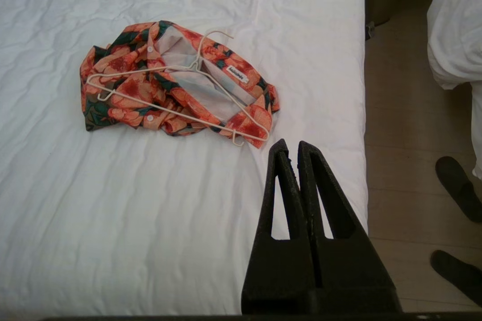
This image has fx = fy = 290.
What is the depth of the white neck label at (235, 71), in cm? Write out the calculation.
True span ≈ 5.5 cm
Edge pixels: (228, 66), (248, 81)
Span in pixels = √((248 - 228)² + (81 - 66)²) = 25 px
Distance = focal length · true span / span in pixels = 290 · 5.5 / 25 = 63.8 cm
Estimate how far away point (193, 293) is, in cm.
46.2
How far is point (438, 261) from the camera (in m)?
1.016
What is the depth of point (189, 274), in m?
0.473
